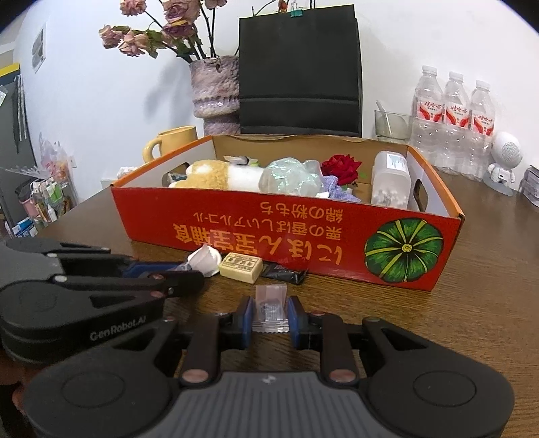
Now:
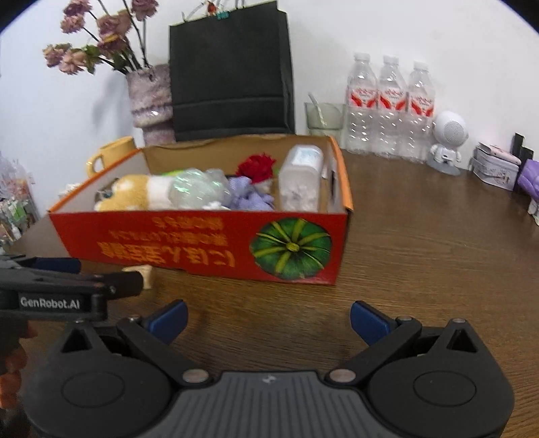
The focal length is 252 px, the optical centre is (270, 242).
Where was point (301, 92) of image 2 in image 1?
[368, 100]
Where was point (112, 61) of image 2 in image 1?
[175, 47]
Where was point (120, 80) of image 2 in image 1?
[180, 69]
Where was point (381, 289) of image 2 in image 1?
[468, 296]
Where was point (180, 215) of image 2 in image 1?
[294, 201]
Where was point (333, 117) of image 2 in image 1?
[399, 127]
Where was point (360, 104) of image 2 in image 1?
[428, 117]
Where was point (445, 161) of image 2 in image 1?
[500, 180]
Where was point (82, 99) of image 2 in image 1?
[135, 86]
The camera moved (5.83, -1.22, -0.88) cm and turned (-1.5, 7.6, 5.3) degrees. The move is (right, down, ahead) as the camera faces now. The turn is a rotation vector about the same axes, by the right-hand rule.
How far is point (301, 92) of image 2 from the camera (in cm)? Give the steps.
Match in image 1: (368, 100)
Lens distortion: too large to triangulate
Depth ≈ 48.4 cm
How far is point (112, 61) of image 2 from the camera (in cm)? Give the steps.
Match in image 1: (175, 47)
Lens distortion: too large to triangulate
Depth ≈ 39.2 cm
